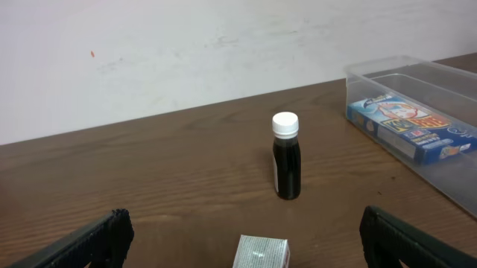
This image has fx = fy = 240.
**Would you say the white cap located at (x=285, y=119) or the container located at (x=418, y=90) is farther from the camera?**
The container.

